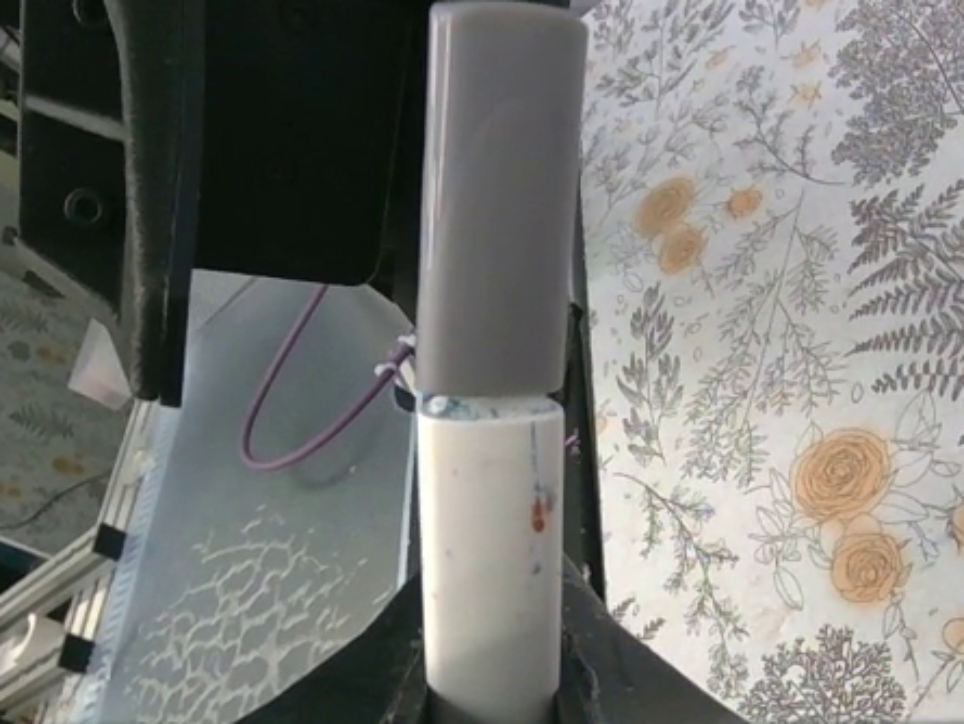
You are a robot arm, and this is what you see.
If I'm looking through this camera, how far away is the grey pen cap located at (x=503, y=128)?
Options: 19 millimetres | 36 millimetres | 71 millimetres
71 millimetres
